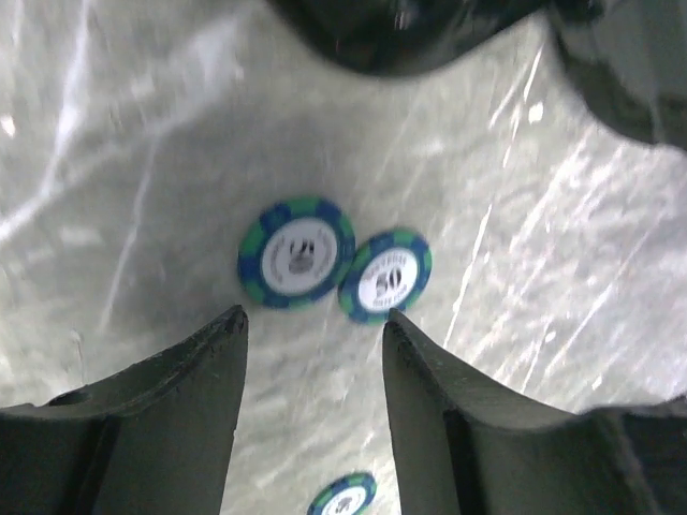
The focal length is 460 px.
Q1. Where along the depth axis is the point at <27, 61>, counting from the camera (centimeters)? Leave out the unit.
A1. 9.3

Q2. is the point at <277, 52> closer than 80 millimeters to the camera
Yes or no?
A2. No.

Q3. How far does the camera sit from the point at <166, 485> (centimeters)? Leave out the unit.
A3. 7.6

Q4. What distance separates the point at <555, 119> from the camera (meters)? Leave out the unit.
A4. 0.180

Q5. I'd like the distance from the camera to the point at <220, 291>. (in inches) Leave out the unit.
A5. 5.6

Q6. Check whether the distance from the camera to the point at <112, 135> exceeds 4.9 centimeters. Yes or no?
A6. Yes.

